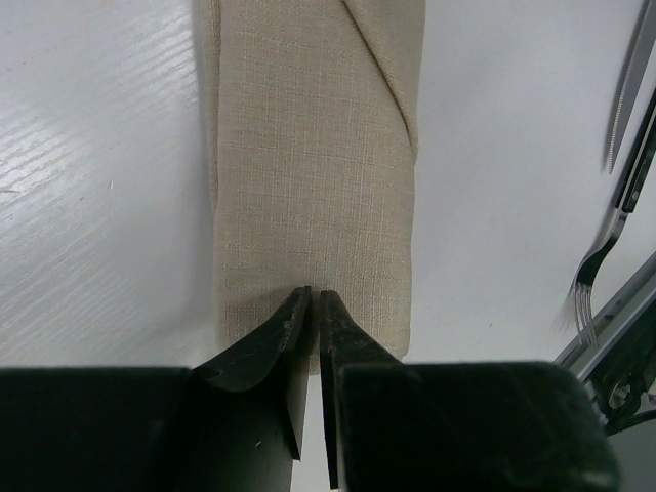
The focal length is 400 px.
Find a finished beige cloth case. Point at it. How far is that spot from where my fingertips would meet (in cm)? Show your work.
Where the fingertips would meet: at (315, 295), depth ≈ 14.9 cm
Finished beige cloth case: at (311, 81), depth ≈ 14.4 cm
Forward = object depth - fingertip depth = 14.4 - 14.9 = -0.5 cm
Right of the fingertips ≈ -0.1 cm
Down from the fingertips ≈ -7.8 cm
Total distance = sqrt(forward^2 + right^2 + down^2) = sqrt((-0.5)^2 + (-0.1)^2 + (-7.8)^2) = 7.8 cm
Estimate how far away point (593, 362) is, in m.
0.331
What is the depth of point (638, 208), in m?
0.304
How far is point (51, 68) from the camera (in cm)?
12.7
